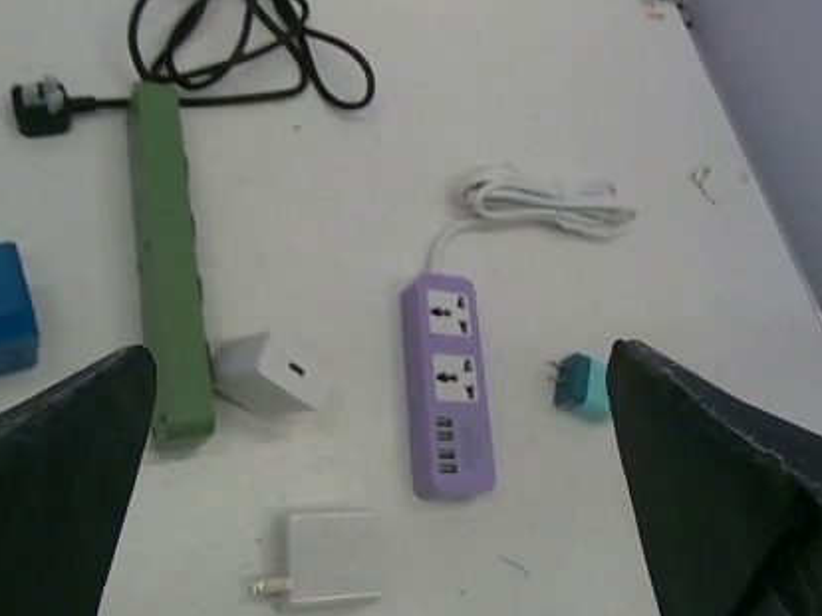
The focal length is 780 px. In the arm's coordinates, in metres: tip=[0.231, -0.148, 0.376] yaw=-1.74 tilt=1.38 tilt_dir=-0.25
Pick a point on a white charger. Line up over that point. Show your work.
White charger: pixel (274, 374)
Going straight down, the gripper lands at: (147, 566)
Offset right in the picture ~ 0.049 m
Offset up in the picture ~ 0.101 m
Picture right, in the arm's axes = (cos(yaw), sin(yaw)) = (cos(-1.74), sin(-1.74)) = (-0.168, -0.986)
Picture up, in the arm's axes = (-sin(yaw), cos(yaw)) = (0.986, -0.168)
Move = offset right * picture right + offset up * picture up = 0.049 * (-0.168, -0.986) + 0.101 * (0.986, -0.168) = (0.091, -0.065) m
Target = tip + move = (0.231, -0.148) + (0.091, -0.065) = (0.322, -0.213) m
Length of the move = sqrt(0.091**2 + (-0.065)**2) = 0.112 m
Lined up to begin with (within 0.02 m)? 0.112 >= 0.02, so no
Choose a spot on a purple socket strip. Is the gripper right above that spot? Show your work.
Purple socket strip: pixel (449, 430)
Going straight down, the gripper lands at: (147, 566)
Offset right in the picture ~ 0.180 m
Offset up in the picture ~ 0.091 m
Picture right, in the arm's axes = (cos(yaw), sin(yaw)) = (cos(-1.74), sin(-1.74)) = (-0.168, -0.986)
Picture up, in the arm's axes = (-sin(yaw), cos(yaw)) = (0.986, -0.168)
Move = offset right * picture right + offset up * picture up = 0.180 * (-0.168, -0.986) + 0.091 * (0.986, -0.168) = (0.059, -0.193) m
Target = tip + move = (0.231, -0.148) + (0.059, -0.193) = (0.290, -0.341) m
Length of the move = sqrt(0.059**2 + (-0.193)**2) = 0.202 m
Lined up (within 0.02 m)? 0.202 >= 0.02, so no
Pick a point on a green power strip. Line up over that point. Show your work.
Green power strip: pixel (159, 161)
Going straight down, the gripper lands at: (147, 566)
Offset right in the picture ~ -0.037 m
Offset up in the picture ~ 0.238 m
Picture right, in the arm's axes = (cos(yaw), sin(yaw)) = (cos(-1.74), sin(-1.74)) = (-0.168, -0.986)
Picture up, in the arm's axes = (-sin(yaw), cos(yaw)) = (0.986, -0.168)
Move = offset right * picture right + offset up * picture up = -0.037 * (-0.168, -0.986) + 0.238 * (0.986, -0.168) = (0.241, -0.004) m
Target = tip + move = (0.231, -0.148) + (0.241, -0.004) = (0.472, -0.152) m
Length of the move = sqrt(0.241**2 + (-0.004)**2) = 0.241 m
Lined up to begin with (within 0.02 m)? 0.241 >= 0.02, so no
